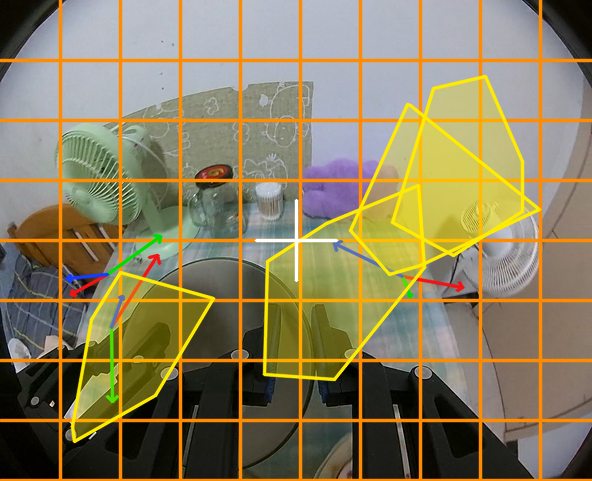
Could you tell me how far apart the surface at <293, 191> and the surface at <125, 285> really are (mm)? 435 millimetres
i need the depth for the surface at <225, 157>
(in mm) 455 millimetres
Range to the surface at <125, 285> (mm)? 376 millimetres
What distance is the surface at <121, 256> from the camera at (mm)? 429 millimetres
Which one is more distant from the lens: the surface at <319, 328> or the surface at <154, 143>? The surface at <154, 143>
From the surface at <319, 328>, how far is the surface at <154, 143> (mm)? 526 millimetres
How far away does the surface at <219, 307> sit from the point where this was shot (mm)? 147 millimetres
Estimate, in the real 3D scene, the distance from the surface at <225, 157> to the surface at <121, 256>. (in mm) 339 millimetres
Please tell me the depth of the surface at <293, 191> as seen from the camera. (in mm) 529 millimetres
